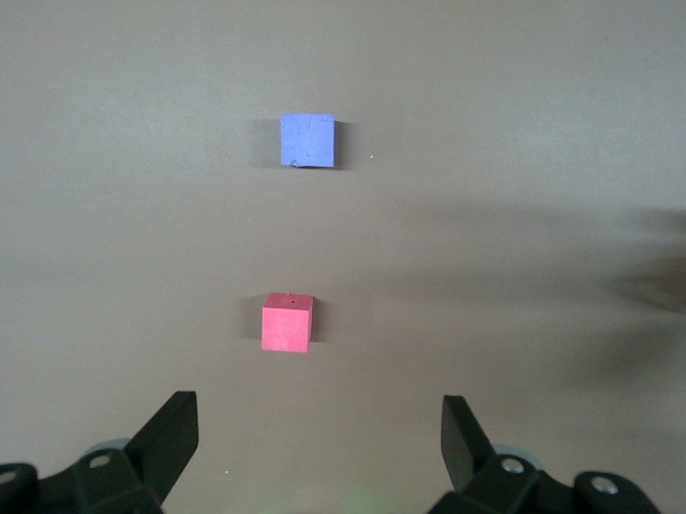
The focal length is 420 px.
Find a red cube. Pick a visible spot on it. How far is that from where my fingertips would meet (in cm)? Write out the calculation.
Where the fingertips would meet: pixel (320, 418), depth ≈ 16.4 cm
Red cube: pixel (287, 322), depth ≈ 53.5 cm
Forward = object depth - fingertip depth = 53.5 - 16.4 = 37.1 cm
Right of the fingertips ≈ -6.5 cm
Down from the fingertips ≈ 1.7 cm
Straight-line distance = sqrt(forward^2 + right^2 + down^2) = sqrt(37.1^2 + (-6.5)^2 + 1.7^2) = 37.7 cm
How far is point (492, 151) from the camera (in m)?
0.54
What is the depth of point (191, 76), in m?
0.52
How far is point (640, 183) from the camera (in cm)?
55.1
